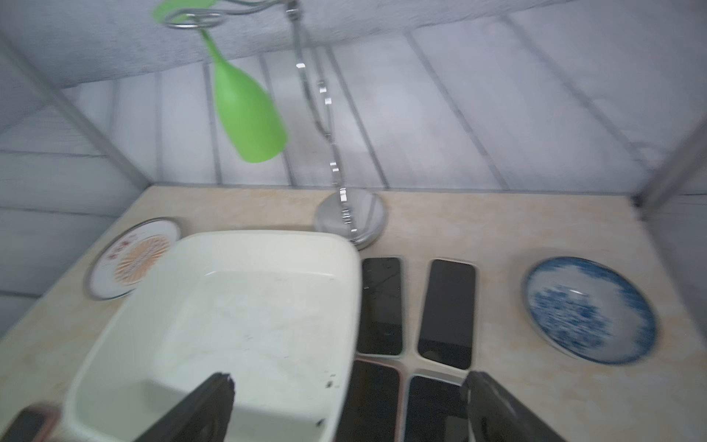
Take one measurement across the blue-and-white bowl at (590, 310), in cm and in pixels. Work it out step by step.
Actual size: about 10.1 cm
Opposite edges: (572, 353), (608, 267)
Size in the image = sqrt((608 - 572)^2 + (353 - 267)^2) = 93 px
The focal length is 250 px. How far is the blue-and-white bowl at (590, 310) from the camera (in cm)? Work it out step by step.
Distance from the camera = focal length * actual size / size in the image = 250 * 10.1 / 93 = 27.2 cm
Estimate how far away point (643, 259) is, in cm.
33.3
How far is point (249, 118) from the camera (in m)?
0.301
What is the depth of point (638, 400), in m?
0.255
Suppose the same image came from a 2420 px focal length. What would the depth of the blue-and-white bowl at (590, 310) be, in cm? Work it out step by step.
Distance from the camera = focal length * actual size / size in the image = 2420 * 10.1 / 93 = 262.8 cm
